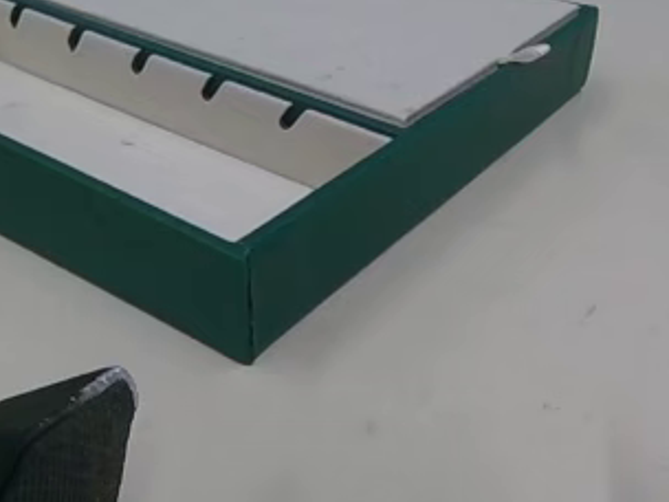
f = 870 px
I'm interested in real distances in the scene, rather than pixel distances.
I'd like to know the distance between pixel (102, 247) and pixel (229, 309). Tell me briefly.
Estimated: 3 centimeters.
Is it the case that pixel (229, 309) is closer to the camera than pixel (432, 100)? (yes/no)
Yes
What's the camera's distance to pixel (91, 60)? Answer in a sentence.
The depth is 22 centimeters.
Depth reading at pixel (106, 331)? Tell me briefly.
16 centimeters from the camera.
